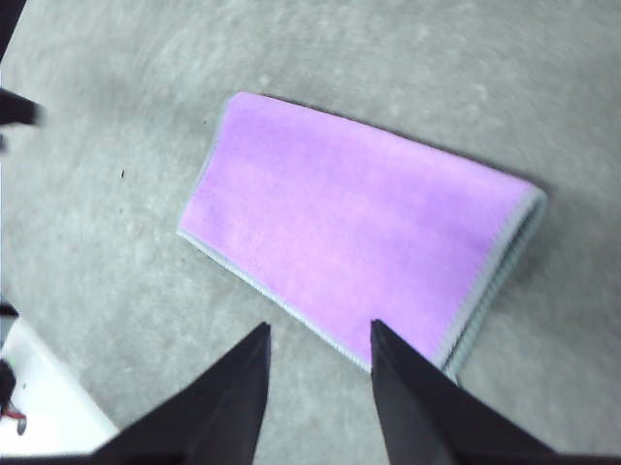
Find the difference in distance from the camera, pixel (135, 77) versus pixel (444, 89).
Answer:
20.0 cm
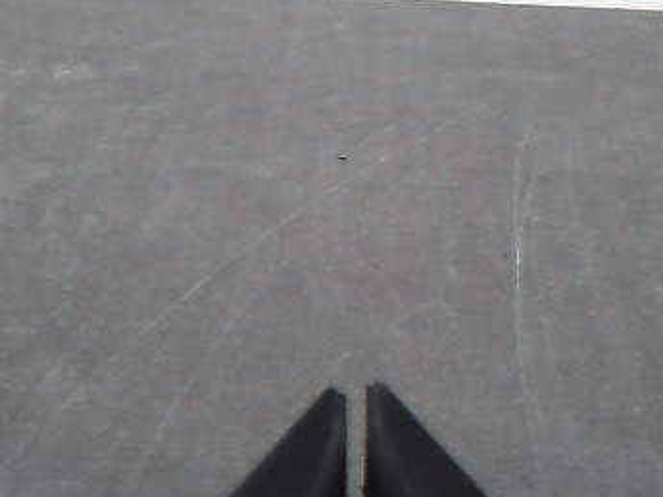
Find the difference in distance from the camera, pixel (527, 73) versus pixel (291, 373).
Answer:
26.8 cm
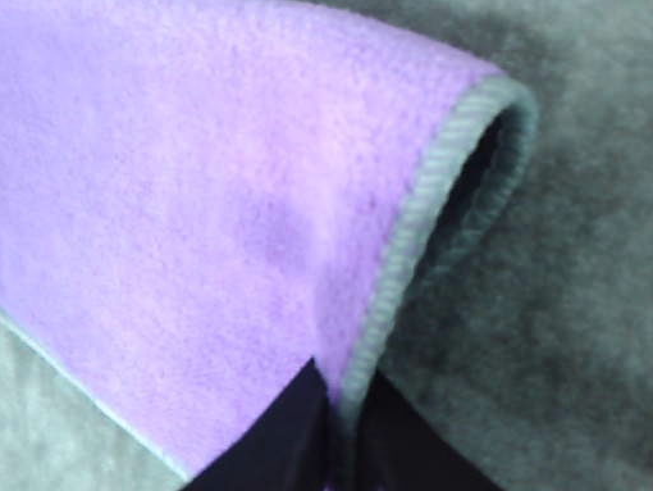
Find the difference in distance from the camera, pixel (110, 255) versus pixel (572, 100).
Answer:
8.3 cm
